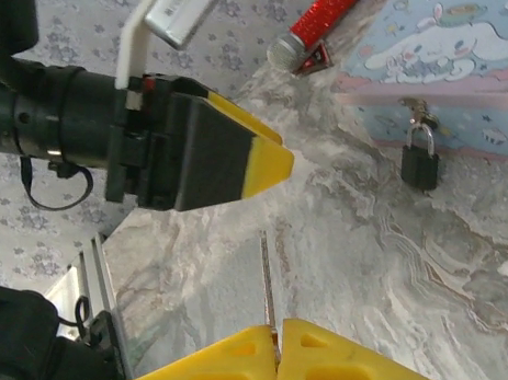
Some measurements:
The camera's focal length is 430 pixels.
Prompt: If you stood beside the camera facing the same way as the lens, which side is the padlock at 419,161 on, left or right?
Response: right

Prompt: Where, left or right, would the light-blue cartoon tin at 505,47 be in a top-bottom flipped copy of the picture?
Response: right

